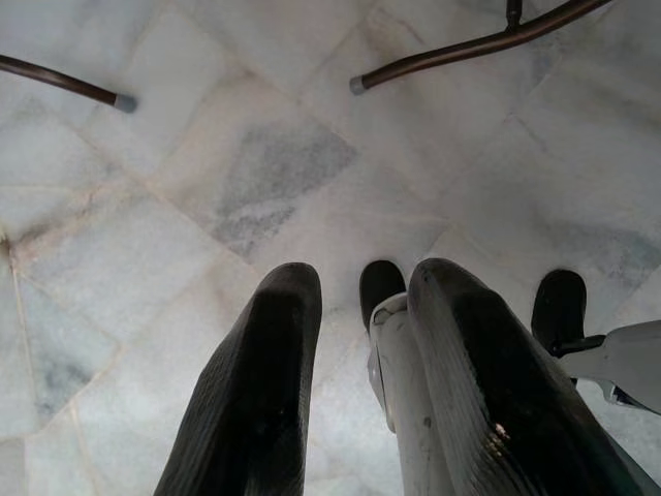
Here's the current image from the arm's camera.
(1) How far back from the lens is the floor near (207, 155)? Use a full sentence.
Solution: The z-distance from the camera to the floor near (207, 155) is 68.8 cm.
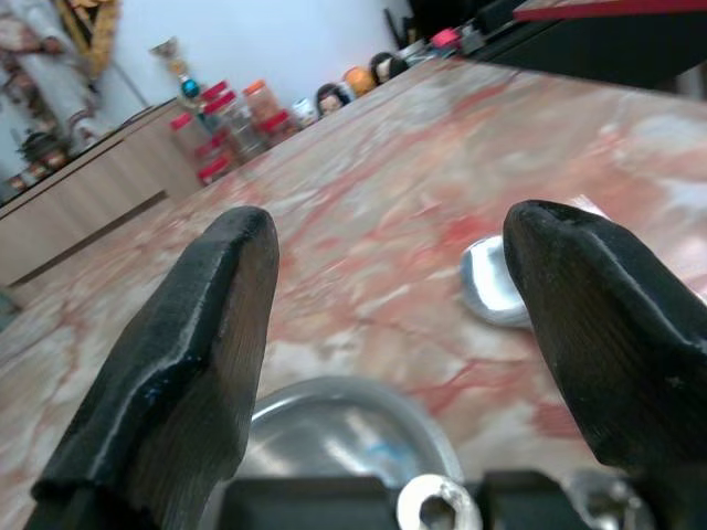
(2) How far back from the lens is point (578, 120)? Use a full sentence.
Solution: The z-distance from the camera to point (578, 120) is 34.1 cm.
